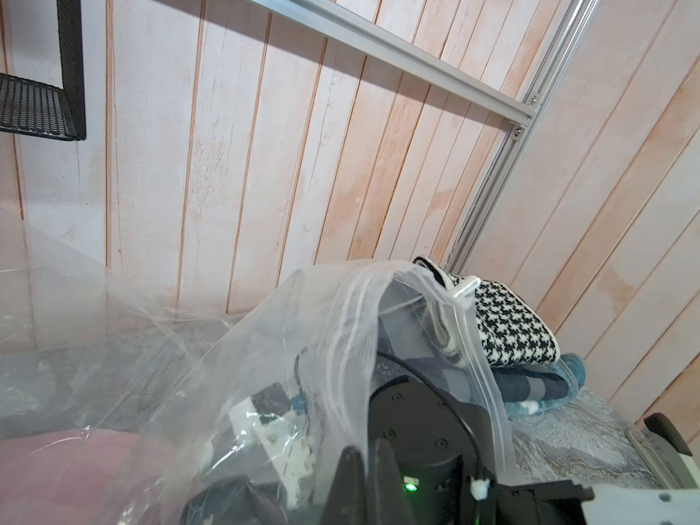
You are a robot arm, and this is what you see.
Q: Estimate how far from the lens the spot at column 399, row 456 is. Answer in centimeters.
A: It's 16.6cm away.
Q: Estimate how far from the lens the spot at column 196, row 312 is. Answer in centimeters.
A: It's 48.2cm away.
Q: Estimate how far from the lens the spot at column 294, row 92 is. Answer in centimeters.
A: It's 42.5cm away.
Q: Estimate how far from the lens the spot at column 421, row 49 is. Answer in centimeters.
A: It's 44.7cm away.
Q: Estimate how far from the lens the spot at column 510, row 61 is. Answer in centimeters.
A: It's 60.2cm away.
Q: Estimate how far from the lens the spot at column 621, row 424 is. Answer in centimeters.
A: It's 55.0cm away.
